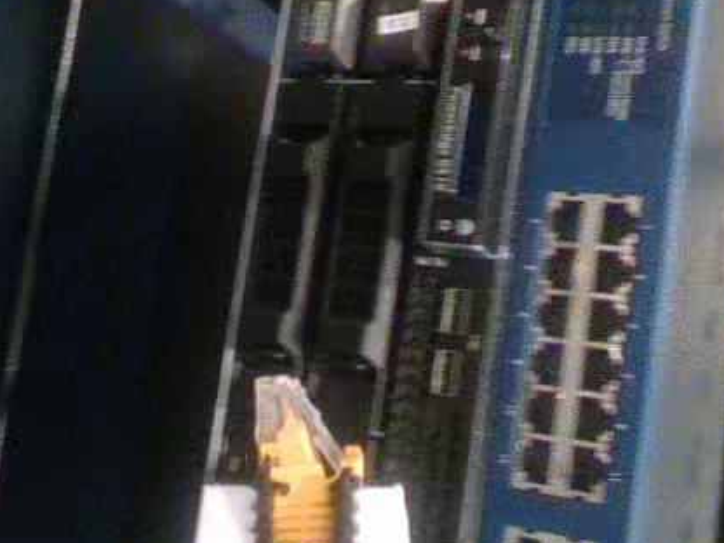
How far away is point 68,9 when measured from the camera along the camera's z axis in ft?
1.310

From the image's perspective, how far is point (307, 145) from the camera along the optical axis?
340 mm

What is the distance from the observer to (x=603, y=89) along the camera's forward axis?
31.5 centimetres

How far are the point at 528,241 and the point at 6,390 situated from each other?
0.198 meters

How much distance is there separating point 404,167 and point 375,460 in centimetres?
8.9

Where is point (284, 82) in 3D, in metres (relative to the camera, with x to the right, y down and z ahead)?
(-0.025, -0.062, 0.348)

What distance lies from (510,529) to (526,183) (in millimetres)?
102

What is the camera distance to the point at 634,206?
1.014ft

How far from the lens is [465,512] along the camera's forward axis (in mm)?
310

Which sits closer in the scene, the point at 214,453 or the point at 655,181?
the point at 655,181

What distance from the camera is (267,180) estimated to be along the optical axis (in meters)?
0.344

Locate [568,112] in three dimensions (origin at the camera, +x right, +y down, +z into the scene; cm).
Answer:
(6.1, -4.7, 31.7)

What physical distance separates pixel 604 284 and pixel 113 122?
0.704 ft

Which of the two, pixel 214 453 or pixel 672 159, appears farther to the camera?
pixel 214 453

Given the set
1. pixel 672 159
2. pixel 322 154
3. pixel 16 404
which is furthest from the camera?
pixel 16 404

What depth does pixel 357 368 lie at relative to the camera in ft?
1.064

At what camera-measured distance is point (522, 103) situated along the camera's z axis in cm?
31.9
